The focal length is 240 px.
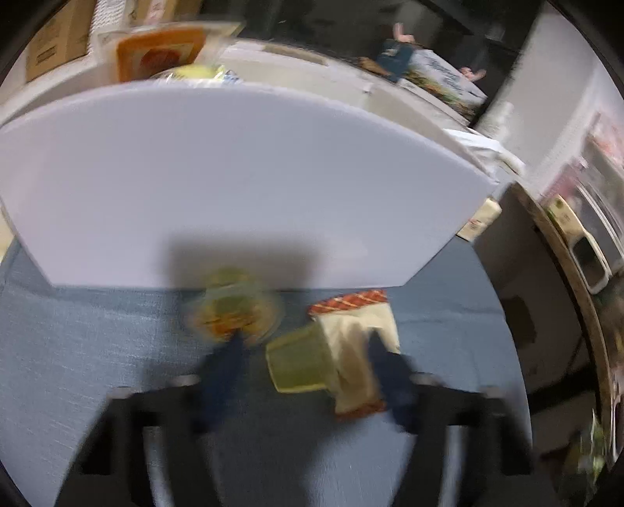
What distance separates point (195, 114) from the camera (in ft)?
0.182

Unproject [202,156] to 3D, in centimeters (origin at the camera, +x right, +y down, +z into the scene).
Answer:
(-3.5, -3.8, 6.9)

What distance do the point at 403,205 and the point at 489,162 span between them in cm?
25.5

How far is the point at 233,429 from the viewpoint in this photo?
100mm

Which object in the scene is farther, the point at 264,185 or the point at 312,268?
the point at 312,268

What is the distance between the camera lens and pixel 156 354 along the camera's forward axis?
0.355 feet

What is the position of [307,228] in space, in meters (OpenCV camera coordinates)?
(0.000, -0.020, 0.113)

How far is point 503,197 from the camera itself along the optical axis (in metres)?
0.449

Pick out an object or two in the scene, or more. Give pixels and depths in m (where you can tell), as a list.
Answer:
- cream packet [359, 351]
- round snack [233, 312]: 0.120 m

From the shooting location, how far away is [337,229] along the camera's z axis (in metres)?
0.117

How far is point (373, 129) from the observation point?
0.238 feet

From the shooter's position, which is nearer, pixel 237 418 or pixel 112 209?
pixel 112 209

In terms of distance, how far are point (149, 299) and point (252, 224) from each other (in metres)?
0.085

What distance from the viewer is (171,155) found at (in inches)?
2.56

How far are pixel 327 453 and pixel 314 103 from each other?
0.528 ft

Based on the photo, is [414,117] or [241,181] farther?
[414,117]

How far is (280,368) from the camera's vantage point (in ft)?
0.382

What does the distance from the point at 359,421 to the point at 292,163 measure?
14.1 cm
